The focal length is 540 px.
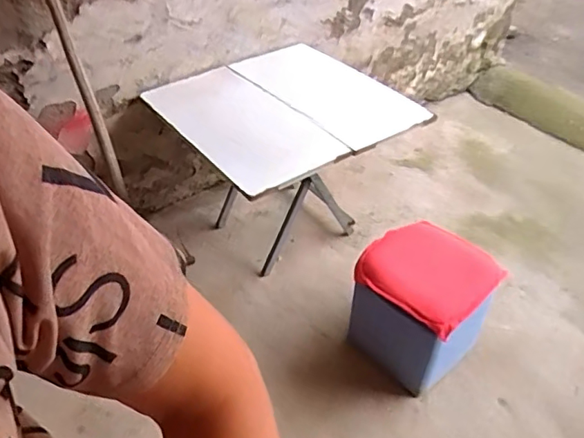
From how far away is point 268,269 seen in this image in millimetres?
1803

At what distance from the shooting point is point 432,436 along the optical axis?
141.9 centimetres

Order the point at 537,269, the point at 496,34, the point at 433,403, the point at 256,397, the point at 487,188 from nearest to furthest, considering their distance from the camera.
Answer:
the point at 256,397, the point at 433,403, the point at 537,269, the point at 487,188, the point at 496,34

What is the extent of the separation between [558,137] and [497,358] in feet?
4.175

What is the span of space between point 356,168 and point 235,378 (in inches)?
78.09

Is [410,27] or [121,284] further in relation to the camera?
[410,27]

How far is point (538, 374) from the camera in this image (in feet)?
5.096

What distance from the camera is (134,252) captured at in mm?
270

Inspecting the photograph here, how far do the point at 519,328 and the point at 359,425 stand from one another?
59.4 centimetres

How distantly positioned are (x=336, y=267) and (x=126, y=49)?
3.240 ft

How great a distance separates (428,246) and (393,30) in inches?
48.81

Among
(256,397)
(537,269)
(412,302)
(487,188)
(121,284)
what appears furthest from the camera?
(487,188)

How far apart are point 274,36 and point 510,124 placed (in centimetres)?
123.9

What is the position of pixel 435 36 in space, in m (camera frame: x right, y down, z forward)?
(0.638, -0.808, 2.385)

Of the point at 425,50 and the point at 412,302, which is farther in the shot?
the point at 425,50

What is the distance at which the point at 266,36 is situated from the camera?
1947 millimetres

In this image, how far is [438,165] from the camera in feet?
7.673

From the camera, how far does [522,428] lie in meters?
1.437

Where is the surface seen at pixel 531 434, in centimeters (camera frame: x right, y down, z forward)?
(63.3, 57.2, 142.6)

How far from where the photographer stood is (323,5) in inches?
80.62

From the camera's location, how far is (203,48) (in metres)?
1.831

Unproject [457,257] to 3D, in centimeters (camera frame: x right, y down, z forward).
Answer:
(43.3, 10.1, 141.0)

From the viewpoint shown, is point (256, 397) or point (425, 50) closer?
point (256, 397)
